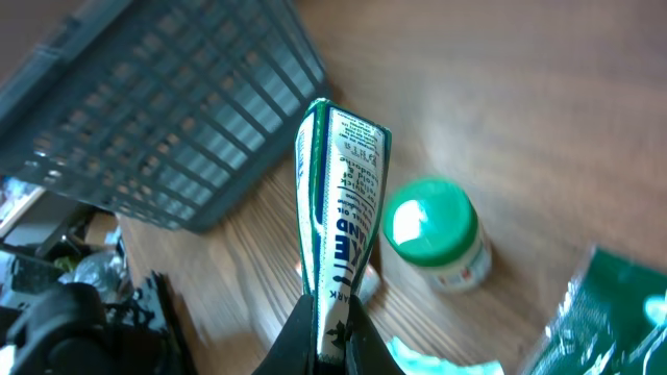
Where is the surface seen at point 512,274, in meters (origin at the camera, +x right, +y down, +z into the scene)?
(0.146, 0.071, 0.270)

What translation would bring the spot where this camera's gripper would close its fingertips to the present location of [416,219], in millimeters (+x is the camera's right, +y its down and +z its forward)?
(62, -11, 150)

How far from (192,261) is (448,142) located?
0.390 m

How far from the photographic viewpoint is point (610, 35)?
13.14 inches

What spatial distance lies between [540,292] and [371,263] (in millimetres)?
147

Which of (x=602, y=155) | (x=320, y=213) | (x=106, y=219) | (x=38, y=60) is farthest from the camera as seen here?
(x=106, y=219)

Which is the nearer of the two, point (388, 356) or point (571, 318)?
point (388, 356)

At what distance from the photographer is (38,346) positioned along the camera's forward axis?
0.933ft

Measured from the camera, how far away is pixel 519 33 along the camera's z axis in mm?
397

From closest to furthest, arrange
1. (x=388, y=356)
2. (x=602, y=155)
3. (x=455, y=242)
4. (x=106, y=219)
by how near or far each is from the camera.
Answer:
(x=388, y=356)
(x=455, y=242)
(x=602, y=155)
(x=106, y=219)

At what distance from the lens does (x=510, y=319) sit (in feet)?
0.839

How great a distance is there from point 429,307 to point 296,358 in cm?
25.9

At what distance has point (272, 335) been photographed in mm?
358

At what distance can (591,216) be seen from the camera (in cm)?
26.3

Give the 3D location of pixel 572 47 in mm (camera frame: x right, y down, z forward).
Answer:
(253, -145, 349)

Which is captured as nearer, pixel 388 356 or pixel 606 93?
pixel 388 356

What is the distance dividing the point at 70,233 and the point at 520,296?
2699mm

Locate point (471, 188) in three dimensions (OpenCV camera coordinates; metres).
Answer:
(0.137, 0.002, 0.327)

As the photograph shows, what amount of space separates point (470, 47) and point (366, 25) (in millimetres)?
222

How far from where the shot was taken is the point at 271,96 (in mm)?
461

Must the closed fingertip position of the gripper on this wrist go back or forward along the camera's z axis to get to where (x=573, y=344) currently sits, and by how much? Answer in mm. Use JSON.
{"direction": "forward", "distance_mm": 123}

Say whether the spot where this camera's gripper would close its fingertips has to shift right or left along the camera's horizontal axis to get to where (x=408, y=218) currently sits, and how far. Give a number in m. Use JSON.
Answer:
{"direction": "right", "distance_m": 0.057}

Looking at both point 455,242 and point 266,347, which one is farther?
point 266,347

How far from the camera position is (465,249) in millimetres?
230

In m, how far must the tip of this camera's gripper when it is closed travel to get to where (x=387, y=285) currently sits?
0.240

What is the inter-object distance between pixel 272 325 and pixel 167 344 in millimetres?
133

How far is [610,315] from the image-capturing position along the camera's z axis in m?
0.215
